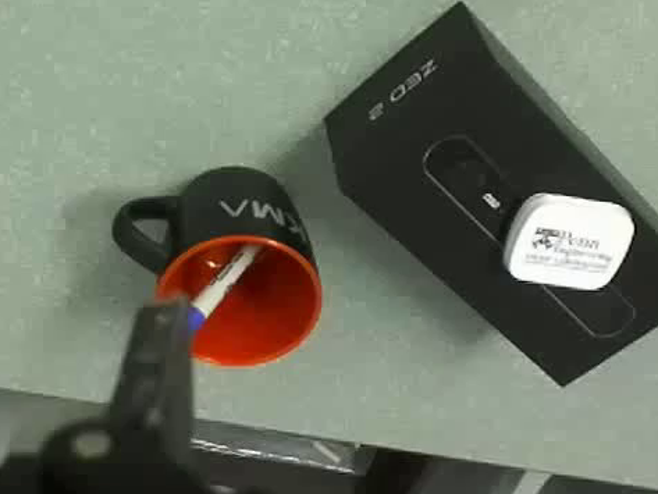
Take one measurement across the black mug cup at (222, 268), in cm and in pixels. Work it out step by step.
Physical size: about 10.8 cm
Opposite edges: (190, 182), (259, 363)
Size in pixels = sqrt((259 - 190)^2 + (363 - 182)^2) = 194 px
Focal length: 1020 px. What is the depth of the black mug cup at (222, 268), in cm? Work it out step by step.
Depth = focal length * physical size / size in pixels = 1020 * 10.8 / 194 = 56.8 cm
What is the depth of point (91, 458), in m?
0.112
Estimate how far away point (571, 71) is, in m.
0.571
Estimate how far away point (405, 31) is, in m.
0.552
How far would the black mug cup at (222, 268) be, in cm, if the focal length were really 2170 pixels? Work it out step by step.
Depth = focal length * physical size / size in pixels = 2170 * 10.8 / 194 = 120.8 cm
